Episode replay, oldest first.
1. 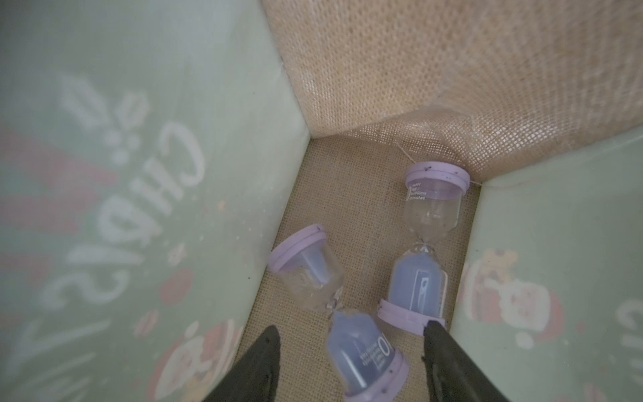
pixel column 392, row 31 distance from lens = 8.1 cm
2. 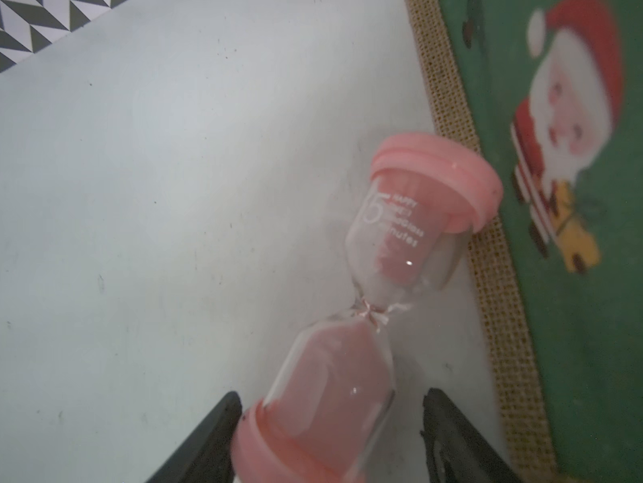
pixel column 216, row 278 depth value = 12.9 cm
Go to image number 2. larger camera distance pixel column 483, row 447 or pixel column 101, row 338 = pixel column 101, row 338
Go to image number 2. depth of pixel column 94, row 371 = 13.2 cm
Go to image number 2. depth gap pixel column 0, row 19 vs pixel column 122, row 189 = 4.4 cm
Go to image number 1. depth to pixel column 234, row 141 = 10.0 cm
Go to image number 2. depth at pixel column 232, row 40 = 16.8 cm
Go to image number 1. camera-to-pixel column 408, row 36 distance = 8.0 cm
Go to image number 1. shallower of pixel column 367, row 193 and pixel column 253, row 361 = pixel column 253, row 361
